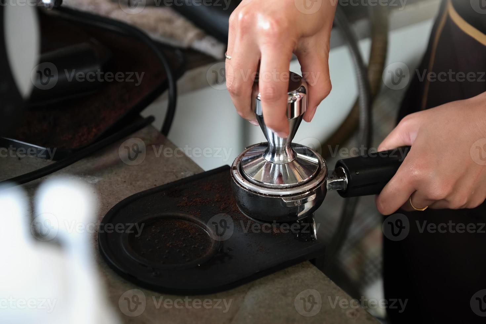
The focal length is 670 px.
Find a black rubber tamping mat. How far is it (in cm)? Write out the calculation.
Position in the image: (197, 237)
Edge pixels: (98, 233), (323, 245)
Apparent size = sqrt((323 - 98)^2 + (245 - 233)^2) = 225 px
Physical size ≈ 16.5 cm
Depth = focal length * physical size / apparent size = 670 * 16.5 / 225 = 49.1 cm
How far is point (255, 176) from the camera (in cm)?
49.5
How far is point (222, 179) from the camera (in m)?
0.554
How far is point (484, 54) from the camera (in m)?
0.626
